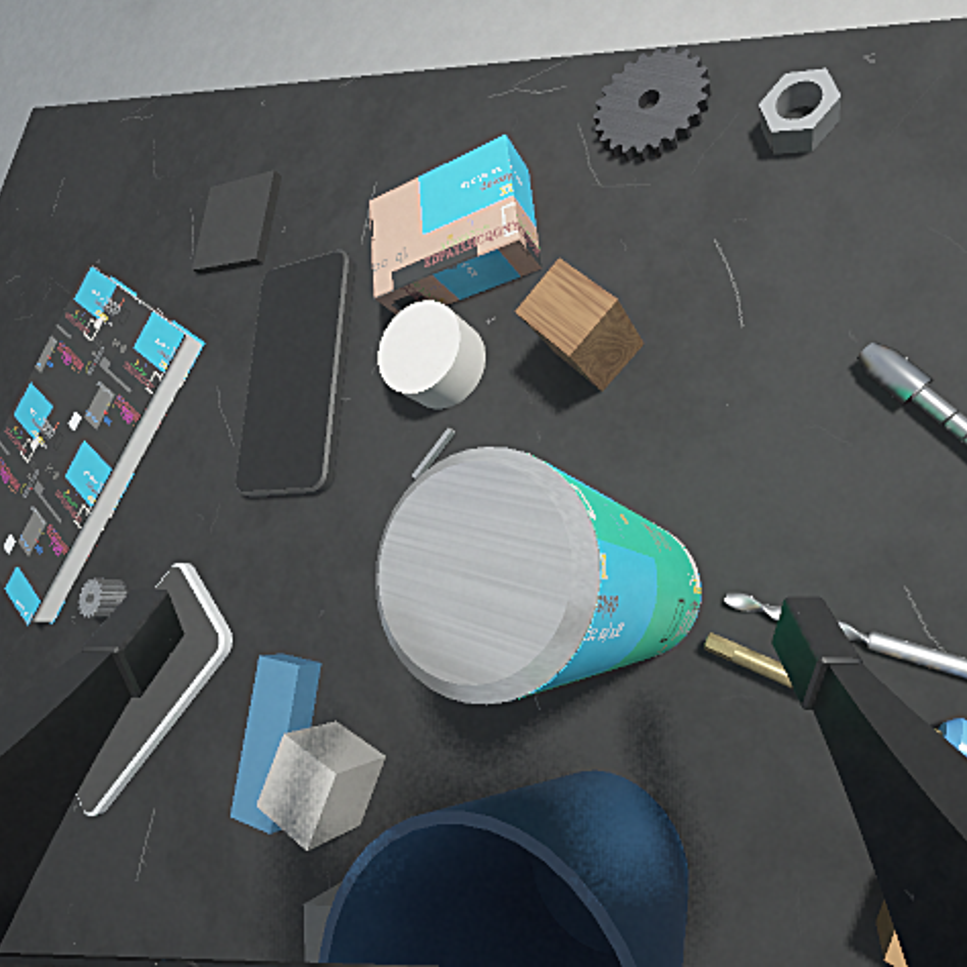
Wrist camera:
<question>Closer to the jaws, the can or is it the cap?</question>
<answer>the can</answer>
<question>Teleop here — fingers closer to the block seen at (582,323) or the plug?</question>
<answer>the block</answer>
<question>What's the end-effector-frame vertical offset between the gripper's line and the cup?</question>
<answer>16.4 centimetres down</answer>
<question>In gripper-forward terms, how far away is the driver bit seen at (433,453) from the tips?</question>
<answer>17.5 centimetres</answer>
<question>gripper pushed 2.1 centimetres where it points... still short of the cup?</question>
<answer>yep</answer>
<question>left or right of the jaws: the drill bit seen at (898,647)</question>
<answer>right</answer>
